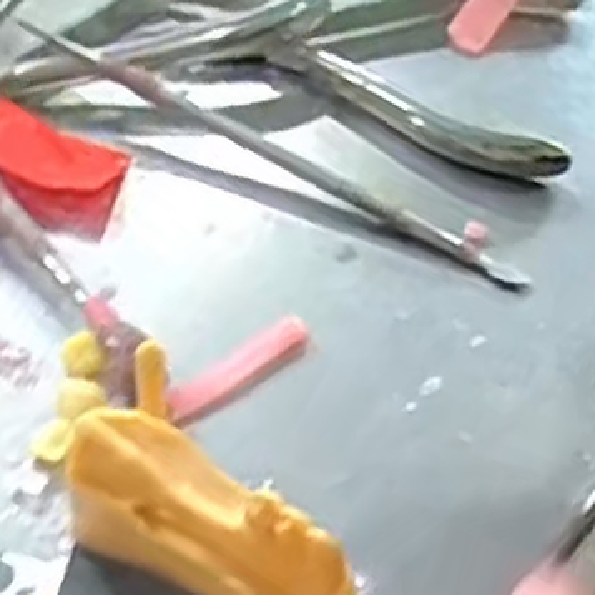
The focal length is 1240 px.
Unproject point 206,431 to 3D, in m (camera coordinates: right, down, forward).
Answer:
(-0.019, 0.028, 0.261)

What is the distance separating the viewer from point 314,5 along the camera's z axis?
35.8cm

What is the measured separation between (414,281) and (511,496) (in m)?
0.062

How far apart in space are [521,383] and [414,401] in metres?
0.024

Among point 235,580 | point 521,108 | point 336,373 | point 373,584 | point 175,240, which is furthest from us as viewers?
point 521,108

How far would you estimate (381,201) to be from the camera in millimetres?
312

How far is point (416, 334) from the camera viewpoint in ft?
0.922

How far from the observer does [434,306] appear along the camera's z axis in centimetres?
28.6

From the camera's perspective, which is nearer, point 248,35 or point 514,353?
point 514,353

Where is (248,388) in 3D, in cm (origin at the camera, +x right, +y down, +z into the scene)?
(-1.0, 1.9, 26.9)

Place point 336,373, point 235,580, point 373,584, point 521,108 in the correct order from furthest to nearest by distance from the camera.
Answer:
point 521,108, point 336,373, point 373,584, point 235,580

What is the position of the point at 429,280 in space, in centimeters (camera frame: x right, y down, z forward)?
(3.1, -0.4, 29.3)

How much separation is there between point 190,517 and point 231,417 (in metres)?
0.051

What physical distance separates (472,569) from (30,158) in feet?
0.498

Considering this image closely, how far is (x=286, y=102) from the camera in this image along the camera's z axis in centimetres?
34.7

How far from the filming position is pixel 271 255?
30.1 centimetres

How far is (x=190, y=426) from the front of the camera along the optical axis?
0.864 ft

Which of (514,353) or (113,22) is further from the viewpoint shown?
(113,22)

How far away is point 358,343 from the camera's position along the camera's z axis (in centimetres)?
28.0

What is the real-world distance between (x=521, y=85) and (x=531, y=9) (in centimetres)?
3.8

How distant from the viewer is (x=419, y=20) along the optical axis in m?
0.374

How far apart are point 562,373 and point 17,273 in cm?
13.0

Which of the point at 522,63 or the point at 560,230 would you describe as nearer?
the point at 560,230
